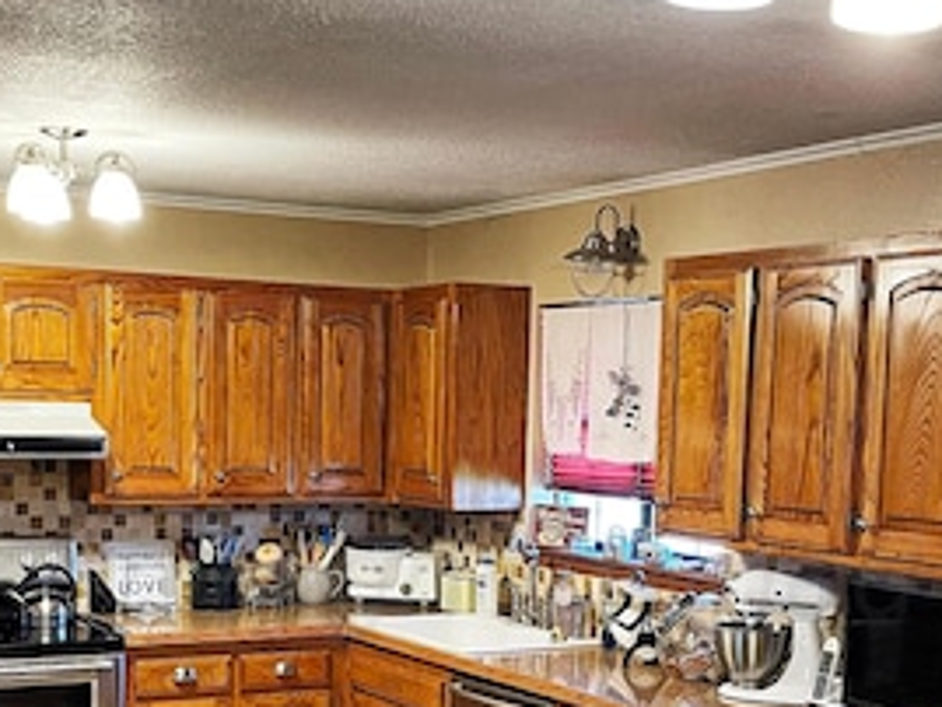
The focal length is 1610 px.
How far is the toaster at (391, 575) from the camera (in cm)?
632.4
